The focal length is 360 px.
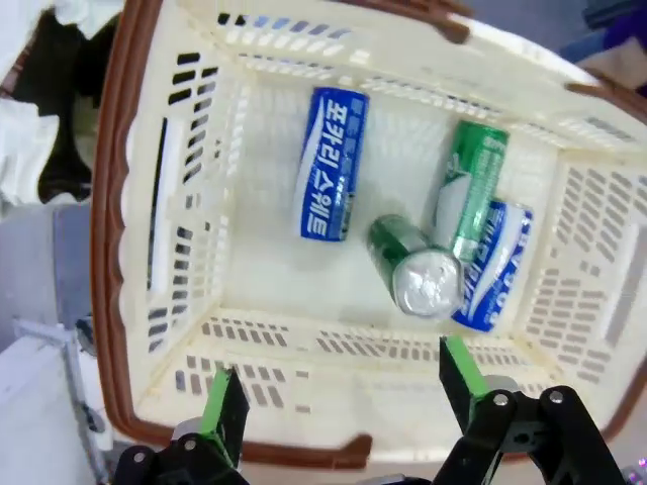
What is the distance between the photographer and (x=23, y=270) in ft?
3.846

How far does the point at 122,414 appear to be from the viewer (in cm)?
17.2

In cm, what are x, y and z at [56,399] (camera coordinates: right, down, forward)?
(-120.0, 59.9, 118.7)

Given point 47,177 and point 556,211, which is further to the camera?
point 47,177

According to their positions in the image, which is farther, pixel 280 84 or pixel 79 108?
pixel 79 108

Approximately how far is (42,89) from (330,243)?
0.578 meters

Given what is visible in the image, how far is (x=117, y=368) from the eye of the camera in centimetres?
16.6

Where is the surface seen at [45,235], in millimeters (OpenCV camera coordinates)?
(-1147, -106, 1149)

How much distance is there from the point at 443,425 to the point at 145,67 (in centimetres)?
28.3

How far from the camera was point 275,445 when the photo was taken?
19.2 centimetres

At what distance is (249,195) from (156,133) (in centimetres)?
16.8

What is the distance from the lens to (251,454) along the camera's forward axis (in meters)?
0.188

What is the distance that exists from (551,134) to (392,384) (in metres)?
0.272

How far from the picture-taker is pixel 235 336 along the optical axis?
308 mm

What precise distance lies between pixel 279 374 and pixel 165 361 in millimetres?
87

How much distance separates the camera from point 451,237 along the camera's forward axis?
1.074ft

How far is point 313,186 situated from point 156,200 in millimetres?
146

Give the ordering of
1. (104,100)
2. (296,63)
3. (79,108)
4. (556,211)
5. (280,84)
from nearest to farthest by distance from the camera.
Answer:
(104,100), (296,63), (280,84), (556,211), (79,108)

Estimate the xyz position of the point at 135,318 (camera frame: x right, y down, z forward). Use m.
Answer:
(-0.110, 0.032, 0.184)

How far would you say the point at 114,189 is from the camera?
0.143 meters

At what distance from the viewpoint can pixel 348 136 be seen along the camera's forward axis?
0.982ft

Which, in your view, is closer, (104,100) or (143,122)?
(104,100)

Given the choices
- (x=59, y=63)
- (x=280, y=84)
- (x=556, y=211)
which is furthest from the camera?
(x=59, y=63)
